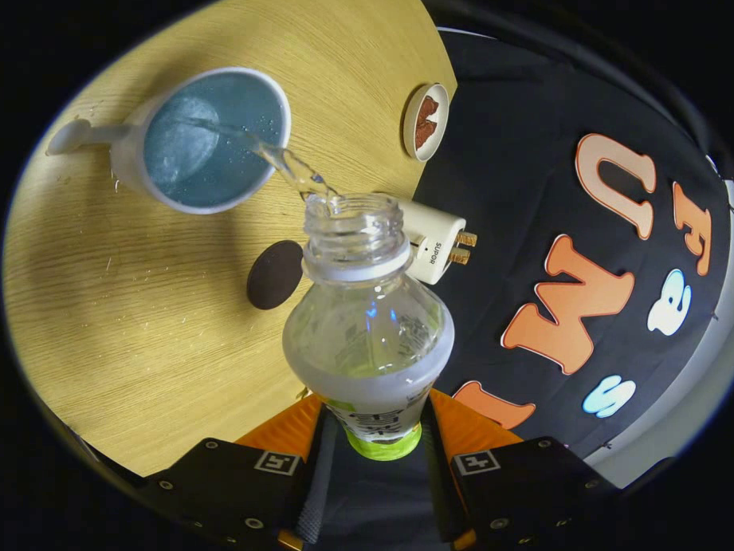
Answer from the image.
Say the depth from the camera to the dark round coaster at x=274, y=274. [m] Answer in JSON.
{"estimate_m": 0.354}
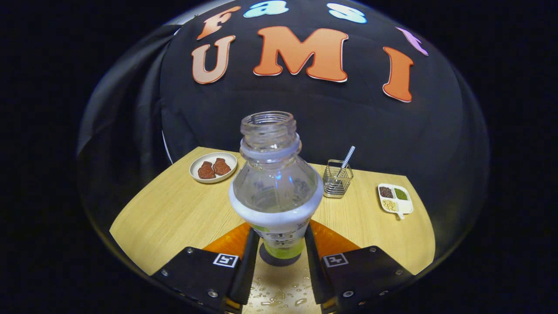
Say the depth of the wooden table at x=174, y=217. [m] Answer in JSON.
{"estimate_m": 0.299}
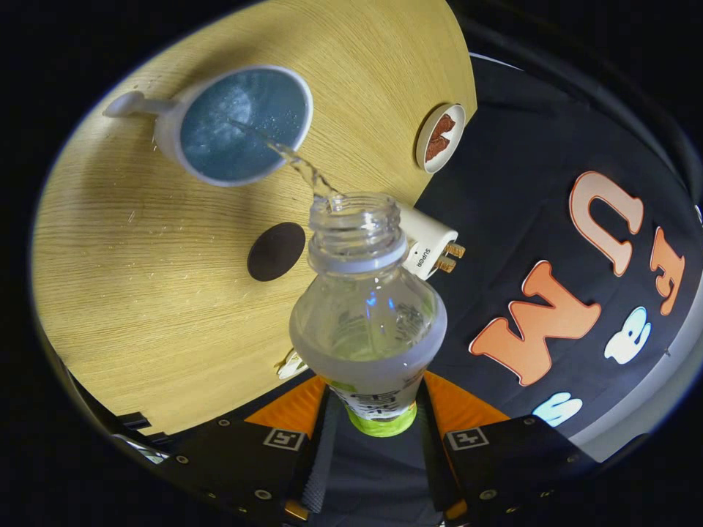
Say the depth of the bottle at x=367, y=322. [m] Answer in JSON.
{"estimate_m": 0.075}
